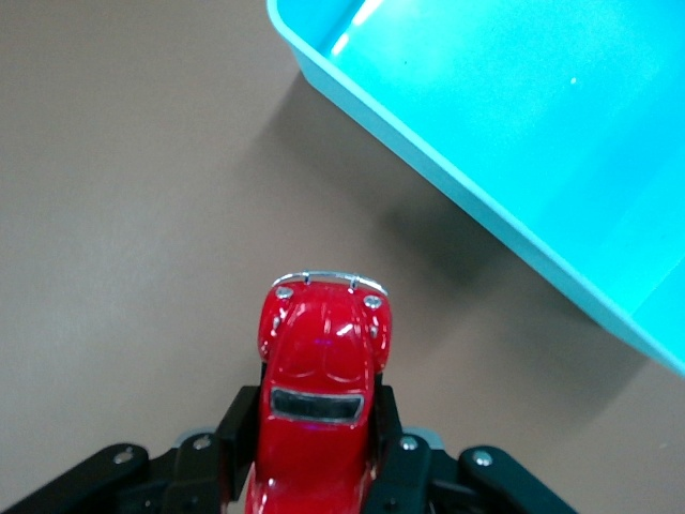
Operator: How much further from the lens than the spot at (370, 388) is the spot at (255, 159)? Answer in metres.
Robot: Approx. 0.139 metres.
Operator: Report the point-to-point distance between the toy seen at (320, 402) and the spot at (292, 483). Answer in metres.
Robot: Approx. 0.025 metres.
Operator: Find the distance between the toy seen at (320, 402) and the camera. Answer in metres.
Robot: Approx. 0.124 metres.
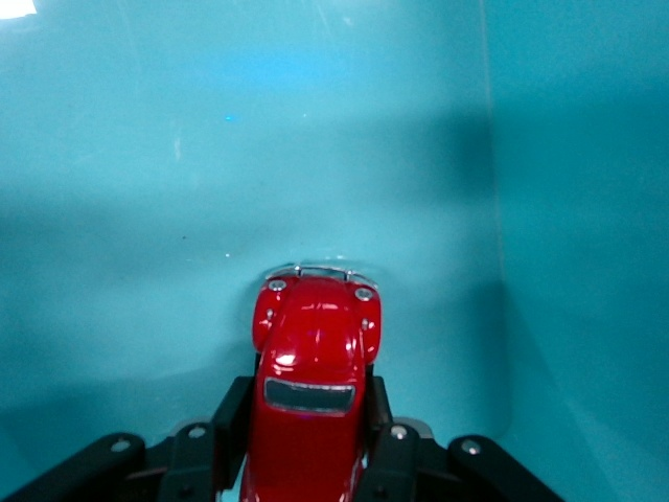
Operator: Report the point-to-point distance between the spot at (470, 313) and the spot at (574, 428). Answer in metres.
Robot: Approx. 0.063 metres.
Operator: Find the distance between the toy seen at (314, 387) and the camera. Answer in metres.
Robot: Approx. 0.126 metres.
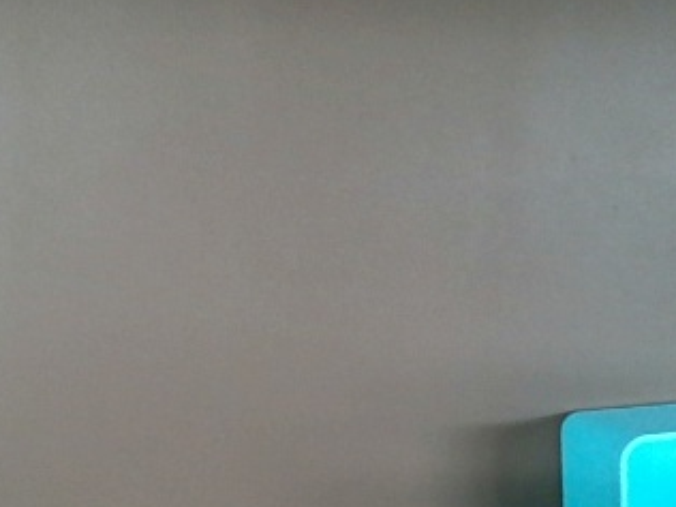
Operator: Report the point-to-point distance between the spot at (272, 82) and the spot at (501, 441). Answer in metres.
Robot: Approx. 0.271 metres.
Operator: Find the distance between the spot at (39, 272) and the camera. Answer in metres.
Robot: Approx. 0.496 metres.
